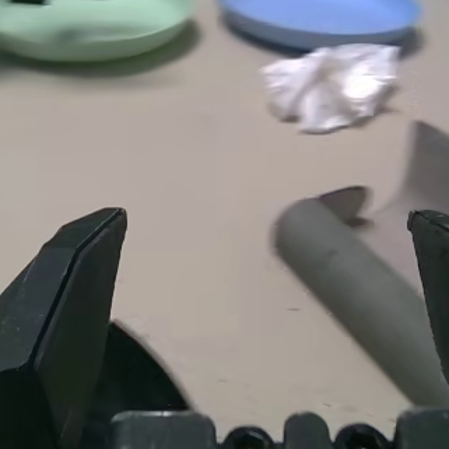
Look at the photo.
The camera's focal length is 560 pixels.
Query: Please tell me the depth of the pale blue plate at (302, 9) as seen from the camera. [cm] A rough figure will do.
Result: I'd say 54 centimeters.
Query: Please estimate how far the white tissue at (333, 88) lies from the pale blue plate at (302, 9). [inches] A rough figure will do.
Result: Looks like 8 inches.
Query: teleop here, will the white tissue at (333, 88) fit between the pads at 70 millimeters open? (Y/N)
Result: Y
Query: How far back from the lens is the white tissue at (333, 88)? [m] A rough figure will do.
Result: Maybe 0.36 meters.
